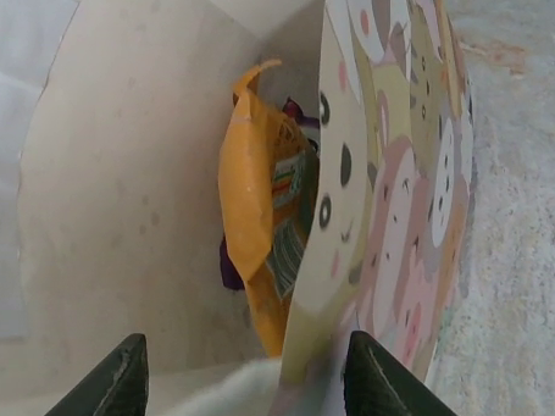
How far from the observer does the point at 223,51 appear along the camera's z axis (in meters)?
0.257

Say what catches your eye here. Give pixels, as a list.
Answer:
- orange packet (250, 214)

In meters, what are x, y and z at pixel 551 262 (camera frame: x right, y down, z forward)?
(0.161, 0.032, 0.295)

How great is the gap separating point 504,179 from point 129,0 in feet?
0.806

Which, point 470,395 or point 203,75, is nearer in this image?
point 203,75

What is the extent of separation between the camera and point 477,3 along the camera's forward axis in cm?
33.0

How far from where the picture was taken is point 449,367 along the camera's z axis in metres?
0.313

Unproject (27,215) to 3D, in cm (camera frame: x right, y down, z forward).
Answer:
(-10.4, 0.3, 19.0)

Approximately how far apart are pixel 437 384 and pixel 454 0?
0.259 meters

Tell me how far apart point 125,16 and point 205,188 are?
10.4cm

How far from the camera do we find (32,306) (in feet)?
0.606

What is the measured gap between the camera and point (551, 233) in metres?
0.297

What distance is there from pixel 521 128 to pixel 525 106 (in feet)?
0.047

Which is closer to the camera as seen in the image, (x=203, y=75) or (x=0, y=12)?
(x=0, y=12)

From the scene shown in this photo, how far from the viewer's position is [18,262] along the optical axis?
18.3cm

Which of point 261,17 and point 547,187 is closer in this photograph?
point 261,17

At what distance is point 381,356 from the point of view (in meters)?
0.083

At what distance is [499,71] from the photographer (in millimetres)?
319
